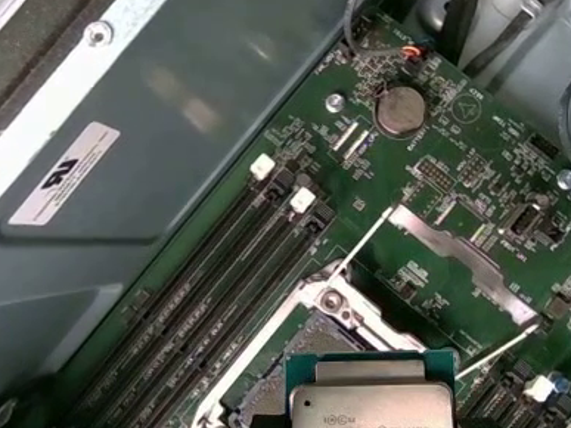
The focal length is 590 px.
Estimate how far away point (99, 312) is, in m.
0.239
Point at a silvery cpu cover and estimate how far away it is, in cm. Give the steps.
Position in the image: (483, 267)
Edges: (398, 207), (532, 316)
Apparent size = √((532 − 398)² + (316 − 207)²) = 173 px
Real size ≈ 6.9 cm
Distance = focal length × real size ÷ apparent size = 590 × 6.9 ÷ 173 = 23.5 cm
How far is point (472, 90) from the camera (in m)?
0.245
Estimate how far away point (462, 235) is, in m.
0.240
